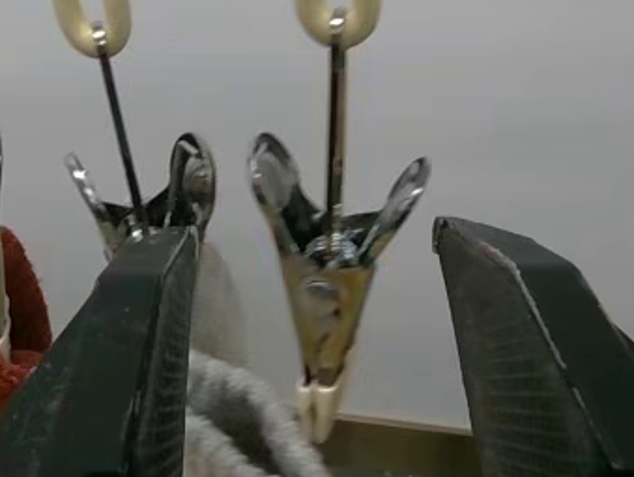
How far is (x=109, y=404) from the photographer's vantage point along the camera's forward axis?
0.065m

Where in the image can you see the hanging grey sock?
[262, 461]

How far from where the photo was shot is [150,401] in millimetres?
69

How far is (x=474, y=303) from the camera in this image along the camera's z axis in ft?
0.314

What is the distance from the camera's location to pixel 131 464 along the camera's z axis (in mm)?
62
